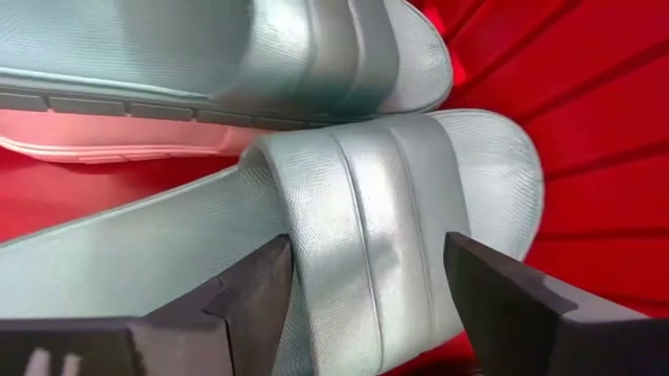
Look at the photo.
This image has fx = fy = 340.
TCP to the green strap located at (387,209) along tool axis - 12 millimeters.
sideways offset of the green strap located at (387,209) from fingertips - Right 6 millimeters.
vertical aim offset for the green strap located at (387,209), gripper frame - Up 8 millimeters.
